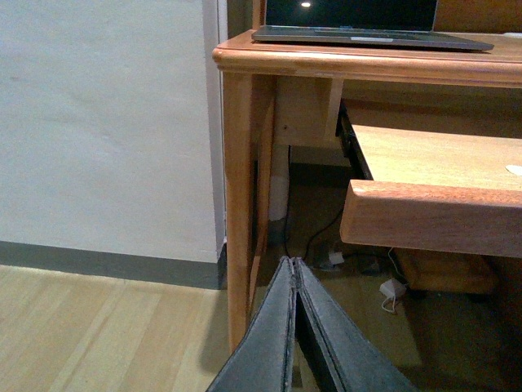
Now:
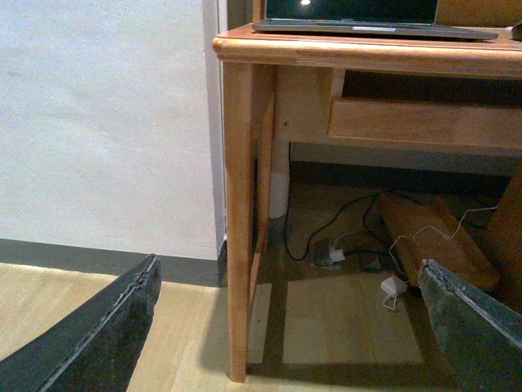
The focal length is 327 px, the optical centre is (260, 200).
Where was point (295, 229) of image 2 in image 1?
[295, 231]
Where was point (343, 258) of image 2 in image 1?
[343, 260]
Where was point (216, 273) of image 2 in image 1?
[216, 276]
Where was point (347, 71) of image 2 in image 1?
[345, 81]
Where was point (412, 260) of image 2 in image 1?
[410, 263]
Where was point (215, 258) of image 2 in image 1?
[215, 261]
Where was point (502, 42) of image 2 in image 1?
[499, 53]
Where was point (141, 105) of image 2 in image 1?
[141, 110]
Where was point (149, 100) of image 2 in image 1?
[149, 104]
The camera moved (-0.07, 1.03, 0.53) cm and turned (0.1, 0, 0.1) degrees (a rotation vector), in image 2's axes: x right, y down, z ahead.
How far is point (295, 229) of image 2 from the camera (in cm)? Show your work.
Same point in image 1: (295, 231)
Lens distortion: small
Corrected for the turn = (295, 231) rotated by (-0.1, 0, -0.1) degrees = (295, 232)
Disparity in y = 232 - 229 = 3 px, too small to triangulate
Depth by eye ~ 125.3 cm
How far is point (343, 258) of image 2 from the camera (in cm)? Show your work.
Same point in image 1: (343, 260)
Lens distortion: small
Corrected for the turn = (343, 260) rotated by (-0.1, 0, -0.1) degrees = (343, 260)
Disparity in y = 260 - 258 = 2 px, too small to triangulate
Depth by eye ~ 111.4 cm
